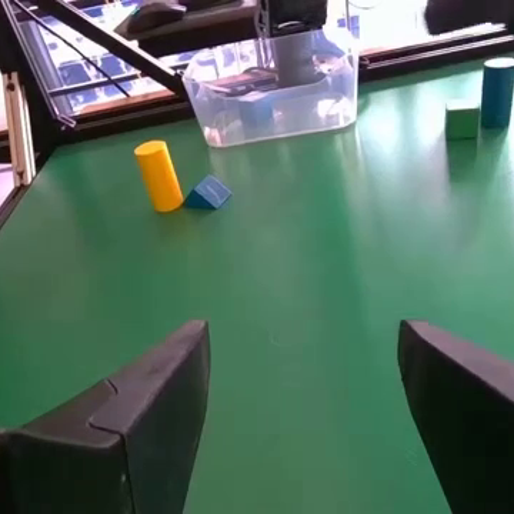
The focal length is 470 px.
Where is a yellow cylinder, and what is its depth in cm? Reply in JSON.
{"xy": [153, 159], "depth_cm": 42.1}
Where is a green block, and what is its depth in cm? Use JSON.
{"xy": [461, 112], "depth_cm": 46.3}
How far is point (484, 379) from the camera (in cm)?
7.4
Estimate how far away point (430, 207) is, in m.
0.388
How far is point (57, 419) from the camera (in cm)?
6.3
